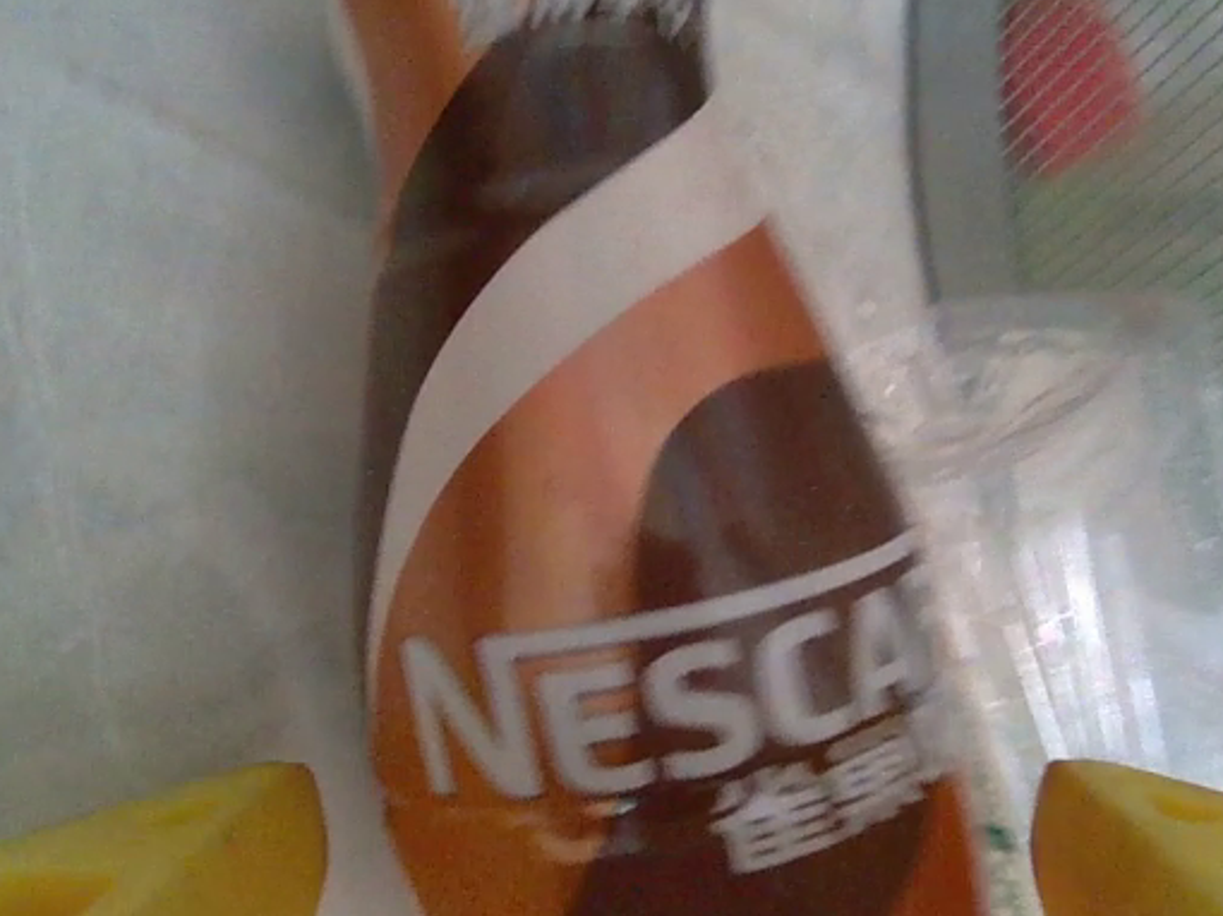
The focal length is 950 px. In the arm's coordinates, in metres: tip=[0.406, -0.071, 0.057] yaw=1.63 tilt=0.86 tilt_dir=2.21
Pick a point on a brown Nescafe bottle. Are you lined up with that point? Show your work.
Brown Nescafe bottle: at (634, 600)
Going straight down, the gripper lands at: (677, 815)
Gap right in the image ≈ -0.018 m
Gap up in the image ≈ 0.025 m
Image right, in the arm's axes = (cos(yaw), sin(yaw)) = (cos(1.63), sin(1.63)) = (-0.059, 0.998)
Image up, in the arm's axes = (-sin(yaw), cos(yaw)) = (-0.998, -0.059)
Move = gap right × image right + gap up × image up = -0.018 × (-0.059, 0.998) + 0.025 × (-0.998, -0.059) = (-0.024, -0.019) m
Target = tip + move = (0.406, -0.071) + (-0.024, -0.019) = (0.382, -0.090) m
Length of the move = √((-0.024)² + (-0.019)²) = 0.031 m
Lined up (within 0.02 m)? 0.031 ≥ 0.02, so no
